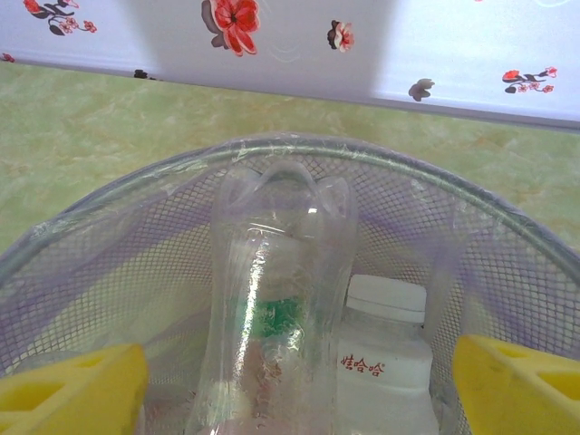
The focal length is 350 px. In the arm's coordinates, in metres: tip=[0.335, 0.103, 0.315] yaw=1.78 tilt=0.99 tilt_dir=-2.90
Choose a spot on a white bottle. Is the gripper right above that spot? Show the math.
White bottle: pixel (383, 399)
Where the gripper would land: (318, 414)
Error right in the image ≈ 0.034 m
Error up in the image ≈ -0.004 m
Image right, in the arm's axes = (cos(yaw), sin(yaw)) = (cos(1.78), sin(1.78)) = (-0.208, 0.978)
Image up, in the arm's axes = (-sin(yaw), cos(yaw)) = (-0.978, -0.208)
Move = error right × image right + error up × image up = 0.034 × (-0.208, 0.978) + (-0.004) × (-0.978, -0.208) = (-0.003, 0.034) m
Target = tip + move = (0.335, 0.103) + (-0.003, 0.034) = (0.332, 0.137) m
Distance to move = √((-0.003)² + 0.034²) = 0.034 m
Lined up (within 0.02 m)? 0.034 ≥ 0.02, so no
